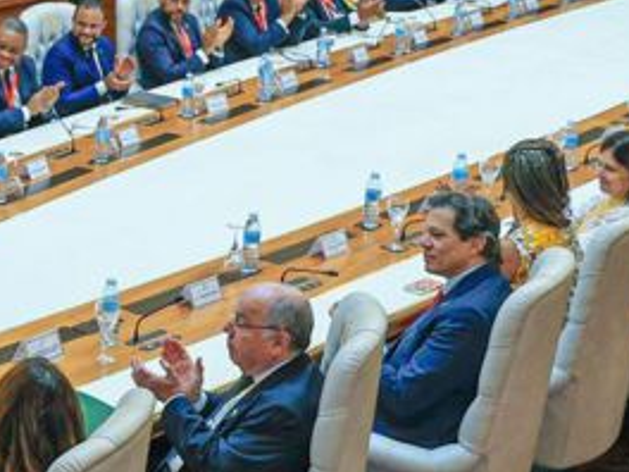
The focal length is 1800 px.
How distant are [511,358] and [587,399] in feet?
2.02

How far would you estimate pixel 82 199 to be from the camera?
553cm

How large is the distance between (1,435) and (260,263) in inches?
65.4

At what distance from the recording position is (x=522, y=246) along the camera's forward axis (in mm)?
4815

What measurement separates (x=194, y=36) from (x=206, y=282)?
129 inches

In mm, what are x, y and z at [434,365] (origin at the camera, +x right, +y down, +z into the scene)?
(283, 306, 4244)

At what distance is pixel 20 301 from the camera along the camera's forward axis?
4.66 meters

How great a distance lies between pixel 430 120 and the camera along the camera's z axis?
6620 mm

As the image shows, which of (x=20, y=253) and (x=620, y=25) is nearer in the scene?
(x=20, y=253)

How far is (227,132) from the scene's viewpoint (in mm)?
6344

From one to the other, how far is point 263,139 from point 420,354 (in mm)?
2118

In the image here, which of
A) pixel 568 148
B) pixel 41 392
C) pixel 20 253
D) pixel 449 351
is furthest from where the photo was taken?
pixel 568 148

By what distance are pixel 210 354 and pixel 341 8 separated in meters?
4.56

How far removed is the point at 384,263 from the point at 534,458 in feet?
2.45

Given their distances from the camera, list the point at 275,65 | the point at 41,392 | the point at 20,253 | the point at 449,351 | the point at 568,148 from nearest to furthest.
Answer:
1. the point at 41,392
2. the point at 449,351
3. the point at 20,253
4. the point at 568,148
5. the point at 275,65

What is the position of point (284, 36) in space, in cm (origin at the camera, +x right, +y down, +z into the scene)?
(-14, -91, 824)

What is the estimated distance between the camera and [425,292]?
4.87m

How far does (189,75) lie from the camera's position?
7244 mm

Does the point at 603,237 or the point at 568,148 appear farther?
the point at 568,148

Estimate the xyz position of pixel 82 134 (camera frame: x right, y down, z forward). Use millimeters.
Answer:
(-789, -345, 6200)

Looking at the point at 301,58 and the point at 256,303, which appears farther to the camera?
the point at 301,58

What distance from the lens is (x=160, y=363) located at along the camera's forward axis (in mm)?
4172

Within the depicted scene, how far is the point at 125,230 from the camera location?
525 cm
